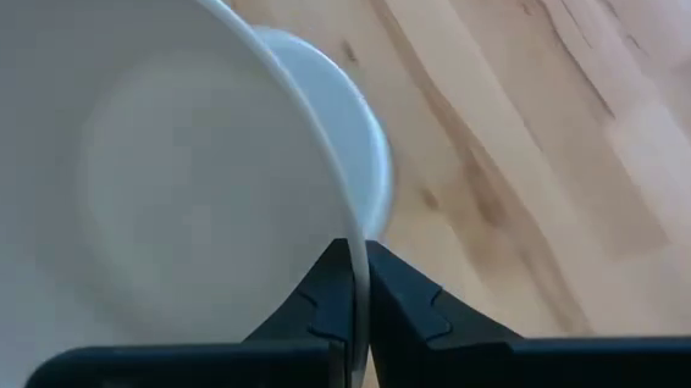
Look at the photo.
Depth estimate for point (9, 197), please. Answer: 14.1cm.
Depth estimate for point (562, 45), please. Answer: 31.6cm.
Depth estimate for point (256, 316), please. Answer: 14.2cm.
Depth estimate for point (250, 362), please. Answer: 3.4cm.
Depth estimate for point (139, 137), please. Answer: 13.9cm.
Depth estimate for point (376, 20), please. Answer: 34.8cm.
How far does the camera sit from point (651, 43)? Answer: 30.3cm.
